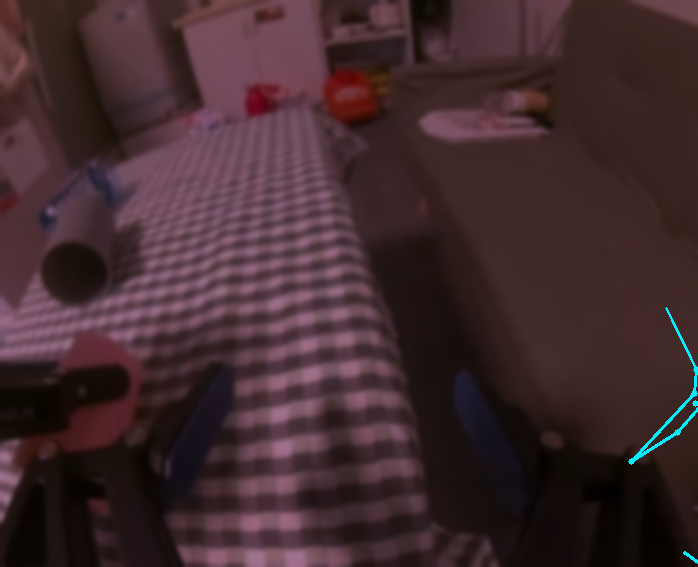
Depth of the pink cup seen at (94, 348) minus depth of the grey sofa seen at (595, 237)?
-336 mm
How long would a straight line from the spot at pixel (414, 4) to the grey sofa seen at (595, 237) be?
1710 mm
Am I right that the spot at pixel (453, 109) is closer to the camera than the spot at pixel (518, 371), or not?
no
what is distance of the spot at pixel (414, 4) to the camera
1389 mm
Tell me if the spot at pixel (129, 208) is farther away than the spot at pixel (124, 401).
yes
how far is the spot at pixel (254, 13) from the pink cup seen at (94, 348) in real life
1817 mm
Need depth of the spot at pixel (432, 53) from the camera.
1700 mm
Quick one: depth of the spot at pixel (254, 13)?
1273 mm
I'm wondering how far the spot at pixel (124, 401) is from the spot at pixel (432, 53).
2230 mm
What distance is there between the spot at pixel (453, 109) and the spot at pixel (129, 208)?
886 mm
